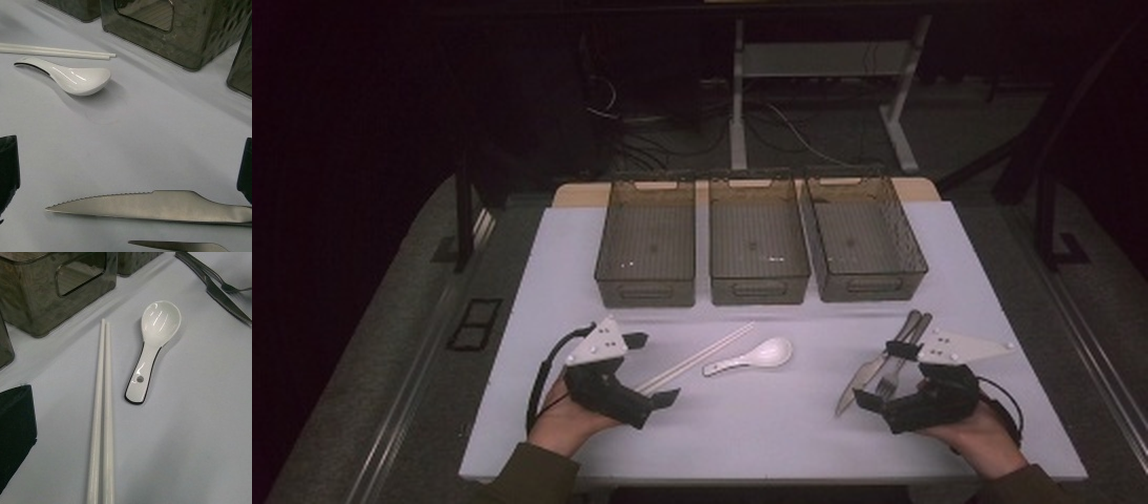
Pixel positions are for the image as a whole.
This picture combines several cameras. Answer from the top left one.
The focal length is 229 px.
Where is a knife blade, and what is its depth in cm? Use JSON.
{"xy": [161, 206], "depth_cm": 14.6}
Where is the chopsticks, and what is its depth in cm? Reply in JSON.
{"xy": [29, 49], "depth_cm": 29.4}
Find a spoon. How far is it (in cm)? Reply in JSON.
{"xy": [73, 76], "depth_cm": 22.7}
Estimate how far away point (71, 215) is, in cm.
14.9
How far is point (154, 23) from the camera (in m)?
0.306
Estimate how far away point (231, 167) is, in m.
0.160
